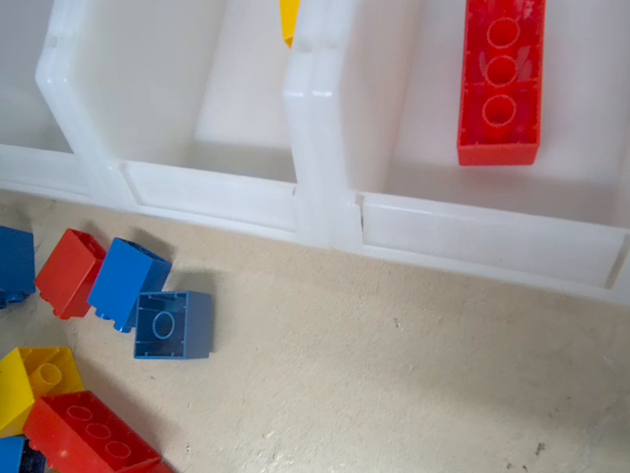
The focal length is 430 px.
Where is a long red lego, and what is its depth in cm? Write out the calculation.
Pixel: (506, 18)
Opposite edges: (463, 75), (542, 78)
Size in pixels = √((542 − 463)² + (78 − 75)²) = 79 px
Real size ≈ 3.1 cm
Distance from the camera = focal length × real size ÷ size in pixels = 430 × 3.1 ÷ 79 = 16.9 cm
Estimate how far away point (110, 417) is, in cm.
24.1
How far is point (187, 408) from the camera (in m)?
0.231
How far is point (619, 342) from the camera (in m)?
0.173
